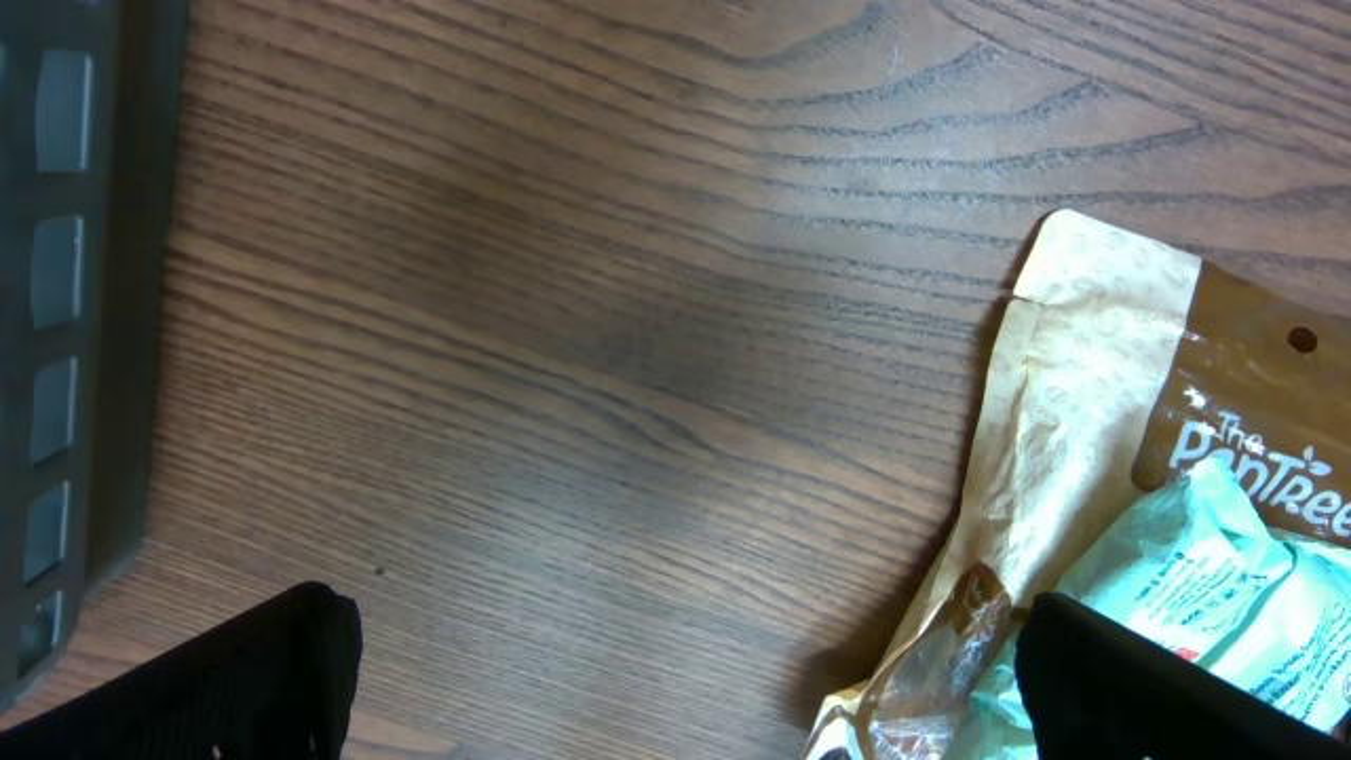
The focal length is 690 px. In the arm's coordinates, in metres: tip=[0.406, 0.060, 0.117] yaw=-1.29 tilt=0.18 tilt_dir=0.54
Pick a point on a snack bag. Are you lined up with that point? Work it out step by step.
Snack bag: pixel (1162, 368)
Where the gripper would land: (693, 381)
Gap right in the picture ≈ 0.131 m
Gap up in the picture ≈ 0.011 m
Picture right, in the arm's axes = (cos(yaw), sin(yaw)) = (cos(-1.29), sin(-1.29)) = (0.277, -0.961)
Picture up, in the arm's axes = (-sin(yaw), cos(yaw)) = (0.961, 0.277)
Move = gap right * picture right + gap up * picture up = 0.131 * (0.277, -0.961) + 0.011 * (0.961, 0.277) = (0.047, -0.123) m
Target = tip + move = (0.406, 0.060) + (0.047, -0.123) = (0.453, -0.063) m
Distance to move = sqrt(0.047^2 + (-0.123)^2) = 0.132 m
Lined up (within 0.02 m)? 0.132 >= 0.02, so no
